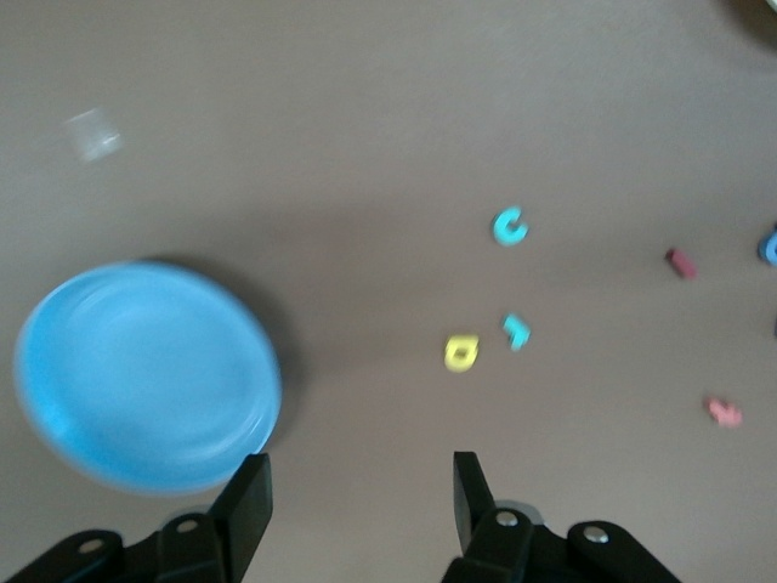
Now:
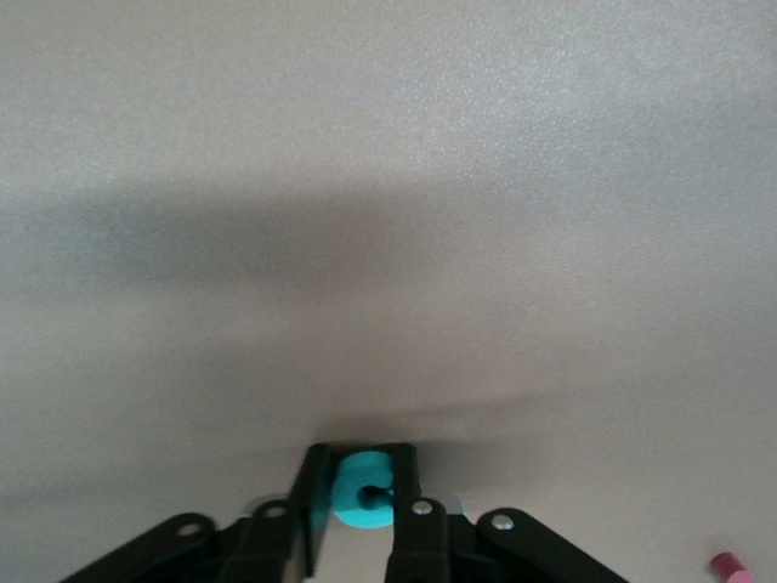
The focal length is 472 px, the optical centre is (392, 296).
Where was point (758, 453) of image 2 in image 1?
[683, 190]
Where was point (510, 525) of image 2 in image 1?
on the gripper
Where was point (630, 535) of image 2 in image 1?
[629, 238]
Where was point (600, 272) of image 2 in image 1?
[603, 109]
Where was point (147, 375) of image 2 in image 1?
[412, 177]
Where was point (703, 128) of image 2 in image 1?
[642, 39]
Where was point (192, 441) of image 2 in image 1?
[430, 207]
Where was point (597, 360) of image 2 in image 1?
[606, 150]
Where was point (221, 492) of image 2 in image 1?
[443, 232]
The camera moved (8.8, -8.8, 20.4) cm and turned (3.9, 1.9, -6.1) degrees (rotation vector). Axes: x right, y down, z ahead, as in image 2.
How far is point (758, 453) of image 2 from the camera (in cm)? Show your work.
Same point in image 1: (683, 190)
Lens distortion: small
With the camera's turn undone = (683, 190) rotated by (-3.9, -1.9, 6.1) degrees = (667, 255)
Disparity in y = 255 - 453 = -198 px
Pixels from centre = 255 - 296 = -41 px
Depth = (focal length · move down - pixels from centre · move ahead) / disparity = (472 · (-8.8) - (-41) · 20.4) / (-198) = (-4153.6 - (-836.4)) / (-198) = -3317.2 / (-198) = 16.8 cm
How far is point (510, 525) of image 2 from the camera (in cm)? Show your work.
Same point in image 1: it moves with the camera, so can't triangulate
Depth ≈ 10.7 cm
